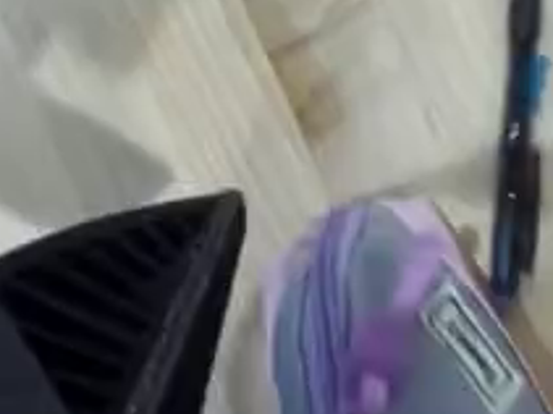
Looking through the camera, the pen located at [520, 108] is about 13.6 inches away.
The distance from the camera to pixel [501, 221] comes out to 13.6 inches.
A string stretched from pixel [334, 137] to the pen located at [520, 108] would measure 2.8 inches.
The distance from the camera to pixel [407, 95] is 14.1 inches.
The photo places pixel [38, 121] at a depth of 15.7 inches.
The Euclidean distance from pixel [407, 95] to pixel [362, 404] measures 5.2 inches.
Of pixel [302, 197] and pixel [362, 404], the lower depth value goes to pixel [362, 404].
